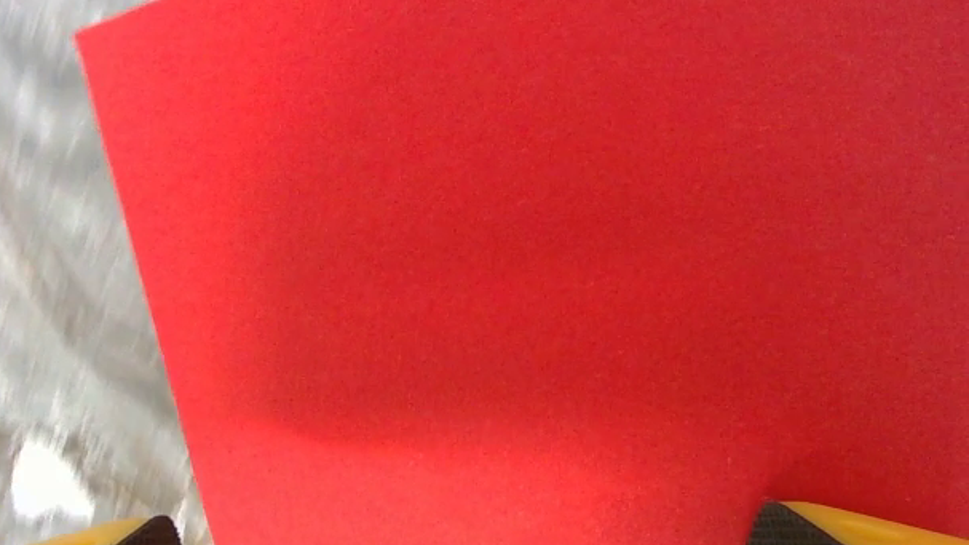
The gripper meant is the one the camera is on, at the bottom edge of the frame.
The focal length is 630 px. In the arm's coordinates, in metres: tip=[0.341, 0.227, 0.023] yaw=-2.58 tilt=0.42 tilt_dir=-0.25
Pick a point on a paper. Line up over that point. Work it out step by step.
Paper: at (554, 288)
Where the gripper would land: (486, 507)
Offset right in the image ~ 0.012 m
Offset up in the image ~ 0.037 m
Image right, in the arm's axes = (cos(yaw), sin(yaw)) = (cos(-2.58), sin(-2.58)) = (-0.846, -0.533)
Image up, in the arm's axes = (-sin(yaw), cos(yaw)) = (0.533, -0.846)
Move = offset right * image right + offset up * image up = 0.012 * (-0.846, -0.533) + 0.037 * (0.533, -0.846) = (0.010, -0.038) m
New position = tip + move = (0.341, 0.227) + (0.010, -0.038) = (0.351, 0.189) m
Length of the move = sqrt(0.010**2 + (-0.038)**2) = 0.039 m
Lined up to begin with (within 0.02 m)? 0.039 >= 0.02, so no
